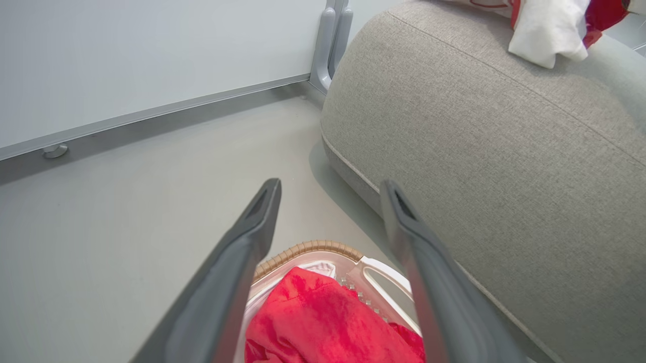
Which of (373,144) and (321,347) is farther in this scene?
(373,144)

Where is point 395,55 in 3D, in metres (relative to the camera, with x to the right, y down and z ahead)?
(0.087, -0.144, 0.299)

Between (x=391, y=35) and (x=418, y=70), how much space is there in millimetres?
62

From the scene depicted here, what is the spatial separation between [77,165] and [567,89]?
0.70 metres

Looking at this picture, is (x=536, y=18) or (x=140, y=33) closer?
(x=536, y=18)

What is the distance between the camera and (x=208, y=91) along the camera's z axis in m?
0.50

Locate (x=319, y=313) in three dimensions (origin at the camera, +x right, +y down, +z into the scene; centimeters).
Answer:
(-0.4, 13.0, 22.3)

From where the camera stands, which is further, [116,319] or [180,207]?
[180,207]

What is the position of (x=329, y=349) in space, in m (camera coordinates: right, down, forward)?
(0.004, 0.151, 0.204)

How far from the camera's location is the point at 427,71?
279mm

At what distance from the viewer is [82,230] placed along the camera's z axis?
0.35 meters

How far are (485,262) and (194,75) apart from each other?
1.820ft

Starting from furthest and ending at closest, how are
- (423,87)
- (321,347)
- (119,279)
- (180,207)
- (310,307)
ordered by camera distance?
(180,207), (119,279), (423,87), (310,307), (321,347)

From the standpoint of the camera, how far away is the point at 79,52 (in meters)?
0.32

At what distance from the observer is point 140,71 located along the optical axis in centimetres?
38.6

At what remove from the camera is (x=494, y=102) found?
0.25 m

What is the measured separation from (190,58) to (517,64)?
48.3cm

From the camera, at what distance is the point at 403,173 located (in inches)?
13.14

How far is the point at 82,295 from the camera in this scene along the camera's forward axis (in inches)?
11.69

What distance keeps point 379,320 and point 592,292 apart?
0.21 meters

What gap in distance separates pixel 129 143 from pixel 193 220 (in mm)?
222

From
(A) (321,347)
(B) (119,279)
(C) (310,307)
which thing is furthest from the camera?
(B) (119,279)

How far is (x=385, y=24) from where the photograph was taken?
31.5cm
